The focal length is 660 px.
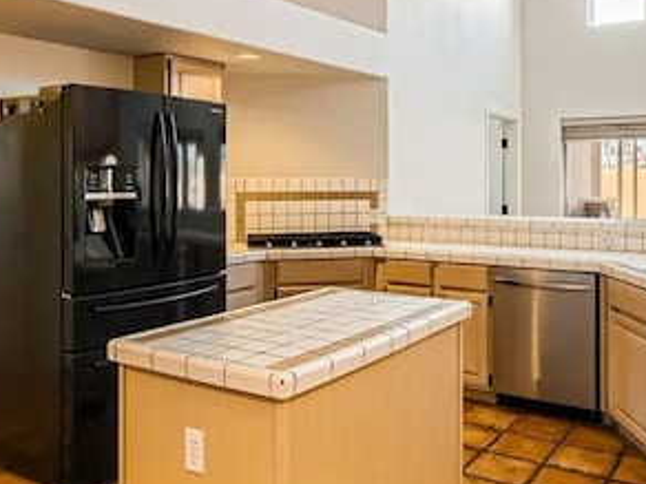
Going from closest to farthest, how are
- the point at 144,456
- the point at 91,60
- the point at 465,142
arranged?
the point at 144,456, the point at 91,60, the point at 465,142

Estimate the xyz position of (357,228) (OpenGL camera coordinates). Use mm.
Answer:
(273, 109, -4839)

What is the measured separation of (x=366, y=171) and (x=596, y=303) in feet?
6.49

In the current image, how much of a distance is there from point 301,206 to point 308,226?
0.15 metres

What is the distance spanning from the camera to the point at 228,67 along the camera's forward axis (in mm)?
4465

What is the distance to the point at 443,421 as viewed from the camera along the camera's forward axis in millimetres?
2391

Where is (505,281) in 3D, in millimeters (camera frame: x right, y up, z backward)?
(1077, -229, -3766)

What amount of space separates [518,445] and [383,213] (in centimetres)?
196

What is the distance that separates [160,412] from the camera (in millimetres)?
1959

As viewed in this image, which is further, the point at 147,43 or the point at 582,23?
the point at 582,23

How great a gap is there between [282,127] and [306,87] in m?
0.35

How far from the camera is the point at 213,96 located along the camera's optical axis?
4171 mm

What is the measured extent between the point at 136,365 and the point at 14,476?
1.85 m

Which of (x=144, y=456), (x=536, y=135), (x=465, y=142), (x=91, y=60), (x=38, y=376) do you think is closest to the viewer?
(x=144, y=456)

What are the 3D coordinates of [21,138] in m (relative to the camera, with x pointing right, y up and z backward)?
(-1.35, 0.49, -3.22)

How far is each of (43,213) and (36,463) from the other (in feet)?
3.70

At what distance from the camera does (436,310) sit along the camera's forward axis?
236 centimetres

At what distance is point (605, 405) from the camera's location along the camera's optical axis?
3.49 meters

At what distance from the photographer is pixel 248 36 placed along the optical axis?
3635mm

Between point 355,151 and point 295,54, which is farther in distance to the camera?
point 355,151

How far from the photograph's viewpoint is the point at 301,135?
491cm

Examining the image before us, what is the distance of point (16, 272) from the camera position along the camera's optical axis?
3.32 m

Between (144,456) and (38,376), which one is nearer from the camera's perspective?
(144,456)
